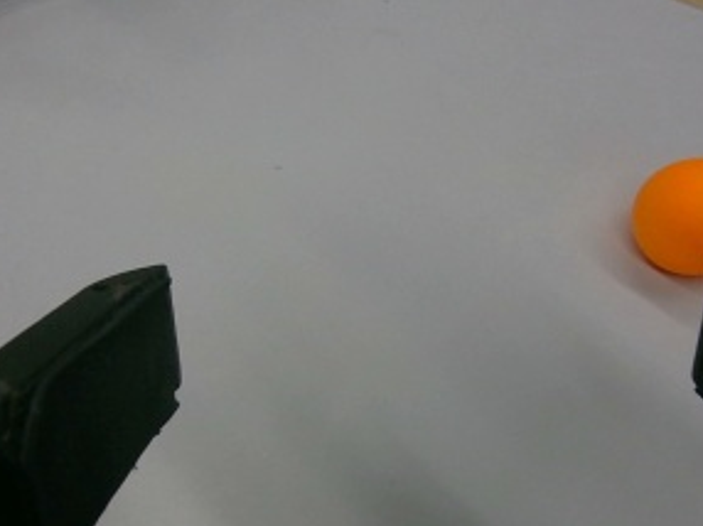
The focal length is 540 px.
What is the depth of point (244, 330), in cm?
17.7
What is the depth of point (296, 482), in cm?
15.0
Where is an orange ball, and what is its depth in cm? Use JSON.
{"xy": [696, 219], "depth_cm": 16.8}
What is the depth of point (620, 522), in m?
0.146
